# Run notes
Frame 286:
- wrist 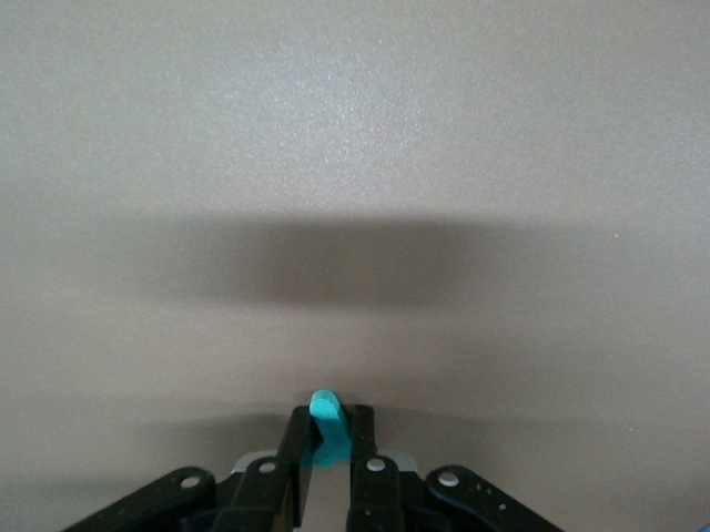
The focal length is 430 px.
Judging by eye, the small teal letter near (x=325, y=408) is 14.9 cm from the camera.
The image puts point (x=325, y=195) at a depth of 14.2 cm.
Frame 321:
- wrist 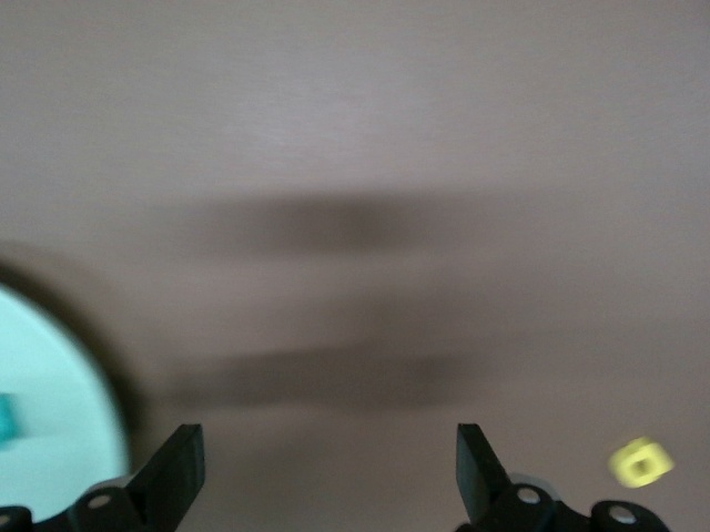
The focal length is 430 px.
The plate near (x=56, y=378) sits 21.1 cm from the camera.
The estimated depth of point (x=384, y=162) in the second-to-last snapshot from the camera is 14.1 cm.
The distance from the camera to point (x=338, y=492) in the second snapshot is 24.6 cm.
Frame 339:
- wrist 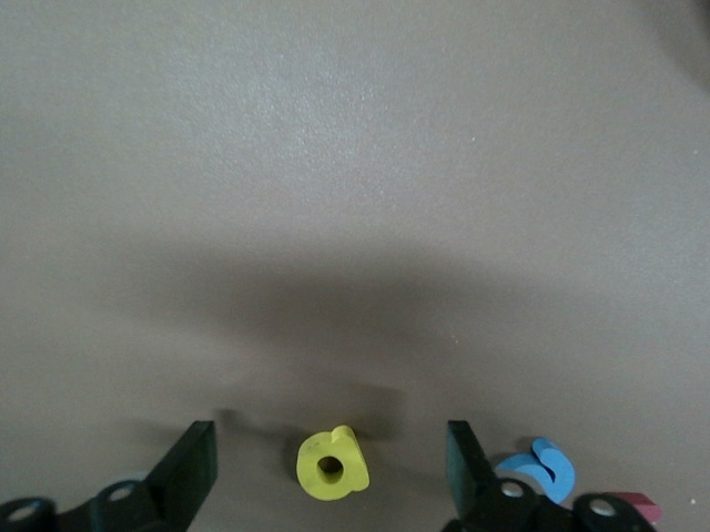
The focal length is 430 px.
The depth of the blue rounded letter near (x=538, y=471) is 16.6 cm.
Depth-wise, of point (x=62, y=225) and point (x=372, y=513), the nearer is point (x=62, y=225).
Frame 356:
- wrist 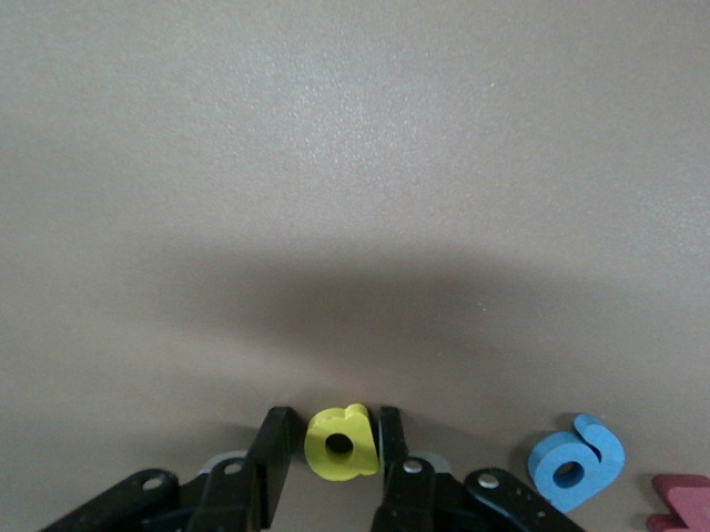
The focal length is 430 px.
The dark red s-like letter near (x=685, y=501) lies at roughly 15.3 cm from the camera.
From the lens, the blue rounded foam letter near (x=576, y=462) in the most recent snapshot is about 15.5 cm away.
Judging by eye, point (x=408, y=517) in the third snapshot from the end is 25.3 cm from the camera.
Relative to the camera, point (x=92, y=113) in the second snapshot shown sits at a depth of 19.2 cm.
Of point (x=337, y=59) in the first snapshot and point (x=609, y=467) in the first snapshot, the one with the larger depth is point (x=609, y=467) in the first snapshot.
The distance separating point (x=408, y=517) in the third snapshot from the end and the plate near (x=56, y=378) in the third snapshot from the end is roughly 20.7 cm.
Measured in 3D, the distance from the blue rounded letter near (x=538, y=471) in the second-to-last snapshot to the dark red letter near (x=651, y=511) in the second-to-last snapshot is 5.5 cm.
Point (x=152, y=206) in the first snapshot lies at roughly 14.2 cm from the camera.
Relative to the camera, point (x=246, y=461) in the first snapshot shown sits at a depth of 15.2 cm.
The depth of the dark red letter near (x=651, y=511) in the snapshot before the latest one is 17.5 cm.
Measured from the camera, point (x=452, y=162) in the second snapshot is 20.7 cm away.
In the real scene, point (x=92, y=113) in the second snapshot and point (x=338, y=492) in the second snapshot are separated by 23.3 cm, point to point.
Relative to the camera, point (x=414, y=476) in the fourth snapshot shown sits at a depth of 11.3 cm.
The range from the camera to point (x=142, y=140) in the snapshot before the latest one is 14.7 cm.
